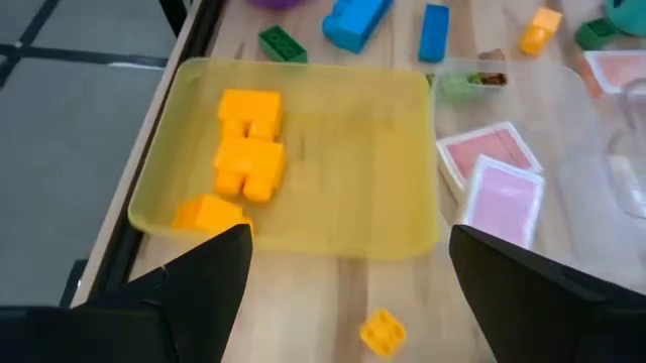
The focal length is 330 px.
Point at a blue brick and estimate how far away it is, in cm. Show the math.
Location: (431, 51)
Endpoints: (421, 31), (446, 35)
Span in the image = √((446 - 421)² + (35 - 31)²) = 25 px
Actual span ≈ 3.2 cm
Distance = focal length × actual span / span in the image = 330 × 3.2 / 25 = 42.2 cm
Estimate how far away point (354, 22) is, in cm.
40.5
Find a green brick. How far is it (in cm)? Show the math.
Location: (598, 31)
Endpoints: (580, 45), (610, 22)
Span in the image = √((610 - 580)² + (45 - 22)²) = 38 px
Actual span ≈ 4.7 cm
Distance = focal length × actual span / span in the image = 330 × 4.7 / 38 = 40.8 cm
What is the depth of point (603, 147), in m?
0.367
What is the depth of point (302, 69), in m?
0.335
